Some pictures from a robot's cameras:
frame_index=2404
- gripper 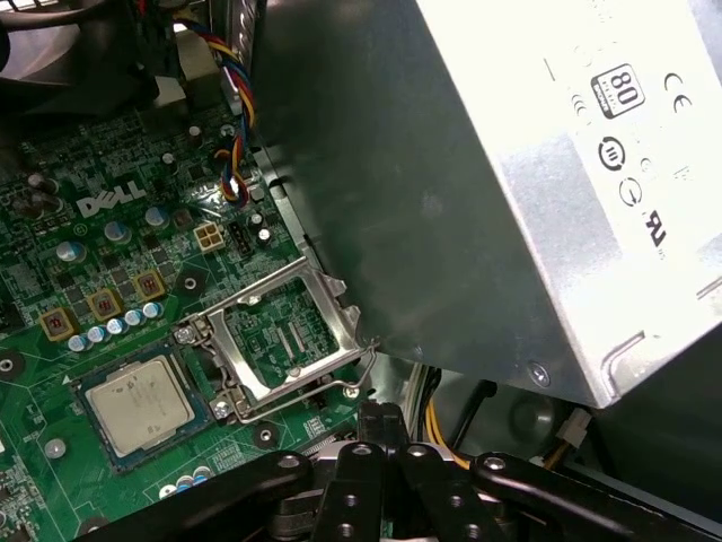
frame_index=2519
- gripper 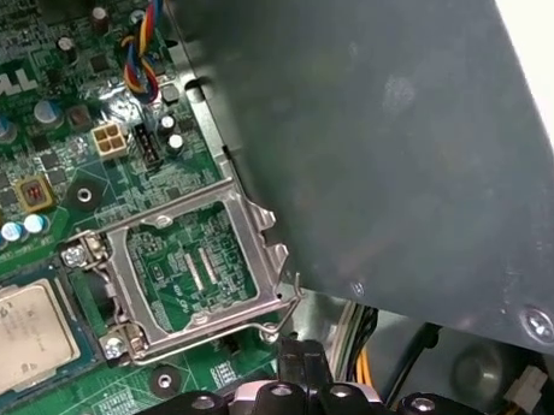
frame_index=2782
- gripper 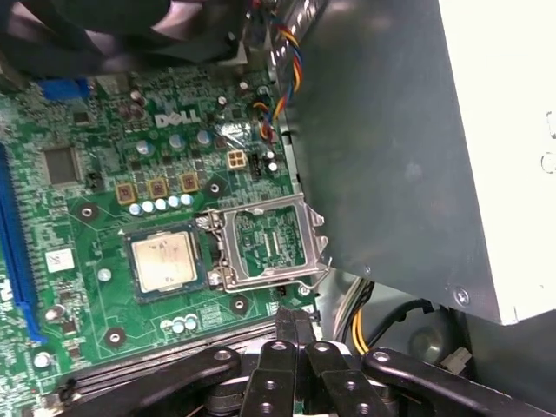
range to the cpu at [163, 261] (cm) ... 20.2
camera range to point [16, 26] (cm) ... 12.7
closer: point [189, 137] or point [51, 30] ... point [51, 30]
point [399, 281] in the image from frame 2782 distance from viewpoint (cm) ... 14.0
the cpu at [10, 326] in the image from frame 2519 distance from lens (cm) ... 16.0
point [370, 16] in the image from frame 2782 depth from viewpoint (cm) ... 12.1
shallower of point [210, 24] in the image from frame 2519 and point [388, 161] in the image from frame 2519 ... point [388, 161] in the image from frame 2519
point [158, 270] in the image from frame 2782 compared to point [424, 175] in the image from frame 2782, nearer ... point [424, 175] in the image from frame 2782
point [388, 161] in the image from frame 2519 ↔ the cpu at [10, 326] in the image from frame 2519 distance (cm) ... 13.9
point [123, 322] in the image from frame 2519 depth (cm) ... 17.3
